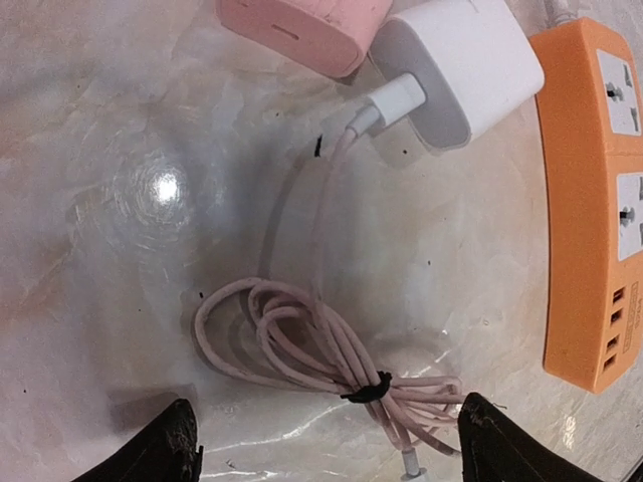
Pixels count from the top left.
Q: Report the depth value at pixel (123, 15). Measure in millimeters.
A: 81
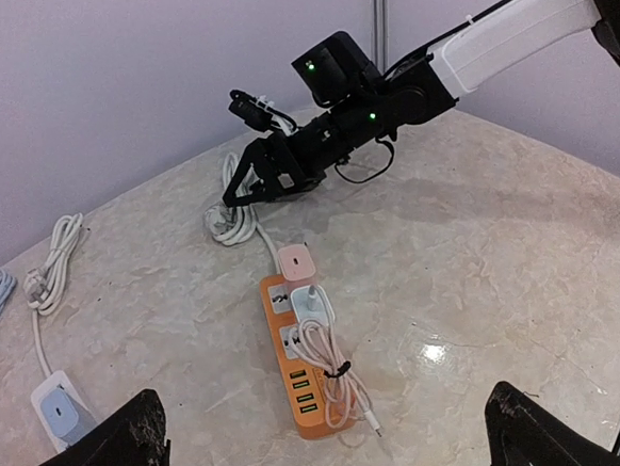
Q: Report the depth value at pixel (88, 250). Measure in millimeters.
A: 469
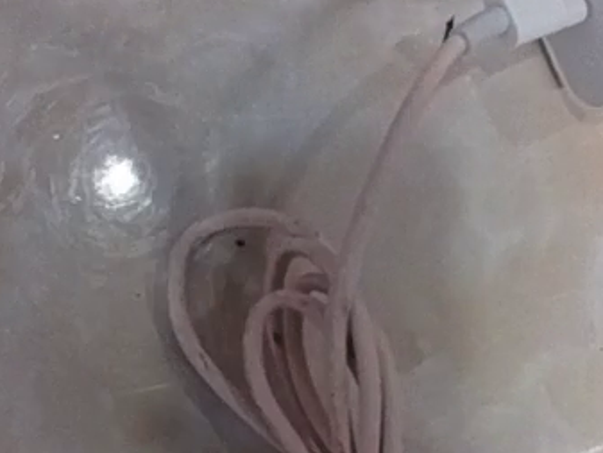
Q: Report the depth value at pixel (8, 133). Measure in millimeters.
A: 101
